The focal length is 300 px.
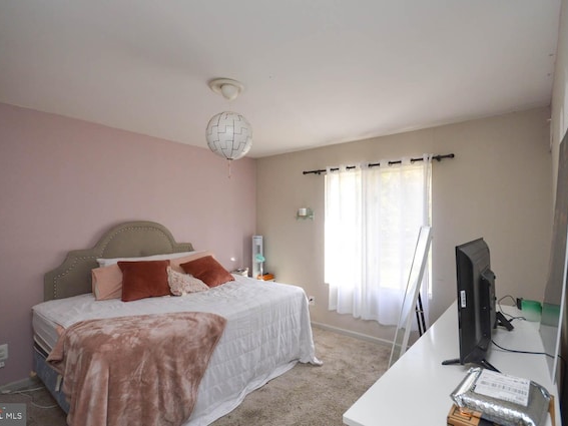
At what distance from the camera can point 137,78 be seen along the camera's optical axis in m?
2.15

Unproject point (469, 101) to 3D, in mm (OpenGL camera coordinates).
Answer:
(1570, 944, -2622)

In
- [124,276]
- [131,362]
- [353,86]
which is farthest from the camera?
[124,276]

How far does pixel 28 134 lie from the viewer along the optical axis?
2.72 metres

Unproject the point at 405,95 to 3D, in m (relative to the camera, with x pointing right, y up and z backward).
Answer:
(0.98, 0.95, -2.50)

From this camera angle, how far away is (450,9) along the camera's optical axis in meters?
1.49

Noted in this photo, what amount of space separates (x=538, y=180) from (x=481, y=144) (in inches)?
22.5

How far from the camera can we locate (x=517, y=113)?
2834 millimetres

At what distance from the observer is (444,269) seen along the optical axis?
3.21 m

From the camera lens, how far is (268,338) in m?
2.75

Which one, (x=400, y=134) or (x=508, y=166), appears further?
(x=400, y=134)

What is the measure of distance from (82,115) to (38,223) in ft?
3.59

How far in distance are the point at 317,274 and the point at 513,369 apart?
2.95 m

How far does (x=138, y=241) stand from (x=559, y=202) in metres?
3.51

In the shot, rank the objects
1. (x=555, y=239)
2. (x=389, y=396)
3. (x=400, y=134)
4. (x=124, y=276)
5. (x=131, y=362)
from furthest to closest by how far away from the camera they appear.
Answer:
(x=400, y=134), (x=124, y=276), (x=131, y=362), (x=555, y=239), (x=389, y=396)

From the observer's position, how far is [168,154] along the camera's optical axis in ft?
12.4

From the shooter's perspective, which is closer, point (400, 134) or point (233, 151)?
point (233, 151)

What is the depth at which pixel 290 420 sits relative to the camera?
7.28 feet

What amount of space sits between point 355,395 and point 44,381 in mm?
2582

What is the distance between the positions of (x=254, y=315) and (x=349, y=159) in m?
2.29

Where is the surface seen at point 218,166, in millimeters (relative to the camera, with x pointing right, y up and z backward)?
(-935, 659, -4331)

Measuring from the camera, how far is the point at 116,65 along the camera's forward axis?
1966 mm

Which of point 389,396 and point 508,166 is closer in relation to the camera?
point 389,396
